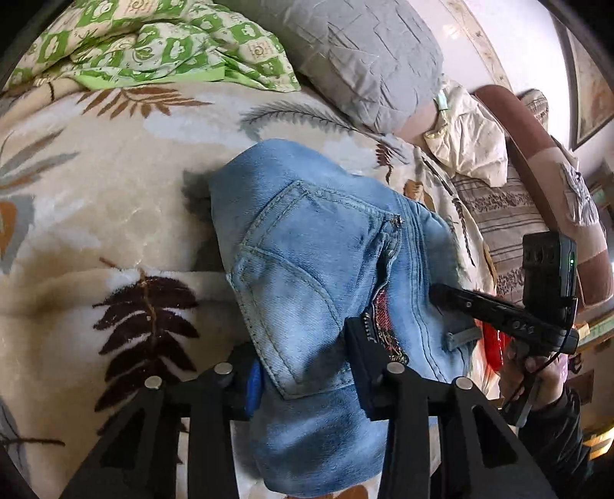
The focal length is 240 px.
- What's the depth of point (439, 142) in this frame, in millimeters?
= 563
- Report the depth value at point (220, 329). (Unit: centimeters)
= 12.8
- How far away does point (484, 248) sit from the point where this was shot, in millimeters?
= 494
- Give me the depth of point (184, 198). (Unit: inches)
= 5.7
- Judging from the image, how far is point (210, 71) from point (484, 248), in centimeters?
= 68.9
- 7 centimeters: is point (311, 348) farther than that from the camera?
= Yes
